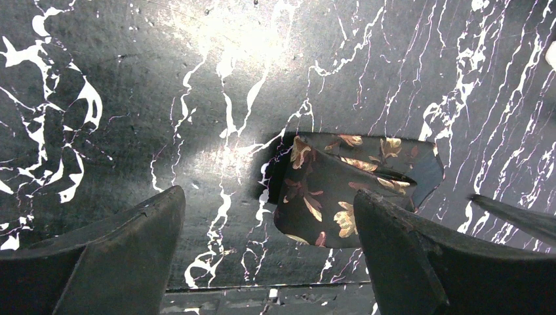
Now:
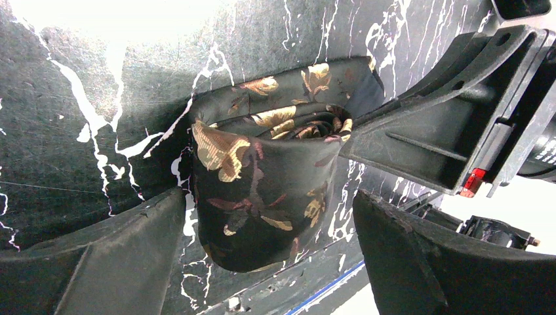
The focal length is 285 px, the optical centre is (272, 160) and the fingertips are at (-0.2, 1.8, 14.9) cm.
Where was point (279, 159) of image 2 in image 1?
[324, 165]
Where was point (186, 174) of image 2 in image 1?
[269, 175]
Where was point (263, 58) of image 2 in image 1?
[337, 112]
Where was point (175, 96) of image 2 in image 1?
[276, 124]
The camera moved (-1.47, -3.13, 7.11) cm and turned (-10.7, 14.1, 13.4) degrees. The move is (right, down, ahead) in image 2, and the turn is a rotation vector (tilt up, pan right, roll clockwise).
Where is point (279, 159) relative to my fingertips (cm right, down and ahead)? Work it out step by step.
Same point in image 1: (324, 165)
Lens distortion: small
With the camera's turn undone = (324, 165) rotated by (10.7, -14.1, -13.4) degrees = (247, 108)
Disparity in y = 108 - 159 = -51 px
Pixels from centre = 108 - 160 = -52 px
Depth = (focal length * move down - pixels from centre * move ahead) / disparity = (285 * (-3.13) - (-52) * 7.11) / (-51) = (-892.05 - (-369.72)) / (-51) = -522.33 / (-51) = 10.2 cm
Right of the camera = (x - centre x) * depth / focal length = (279 - 272) * 10.2 / 285 = 0.3 cm
Down from the camera = (y - centre y) * depth / focal length = (159 - 160) * 10.2 / 285 = 0.0 cm
From the fingertips = (right, down, depth) - fingertips = (0.3, 0.0, 10.2) - (-0.2, 1.8, 14.9) = (0.5, -1.8, -4.7) cm
Would the fingertips close on that exact spot? no
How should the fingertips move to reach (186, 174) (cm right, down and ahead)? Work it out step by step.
Same point in image 1: (269, 175)
Lens distortion: small
With the camera's turn undone = (269, 175) rotated by (10.7, -14.1, -13.4) degrees = (195, 130)
Disparity in y = 130 - 174 = -44 px
Pixels from centre = 130 - 160 = -30 px
Depth = (focal length * move down - pixels from centre * move ahead) / disparity = (285 * (-3.13) - (-30) * 7.11) / (-44) = (-892.05 - (-213.3)) / (-44) = -678.75 / (-44) = 15.4 cm
Right of the camera = (x - centre x) * depth / focal length = (186 - 272) * 15.4 / 285 = -4.6 cm
Down from the camera = (y - centre y) * depth / focal length = (174 - 160) * 15.4 / 285 = 0.8 cm
From the fingertips = (right, down, depth) - fingertips = (-4.6, 0.8, 15.4) - (-0.2, 1.8, 14.9) = (-4.4, -1.0, 0.5) cm
Would the fingertips close on that exact spot? maybe
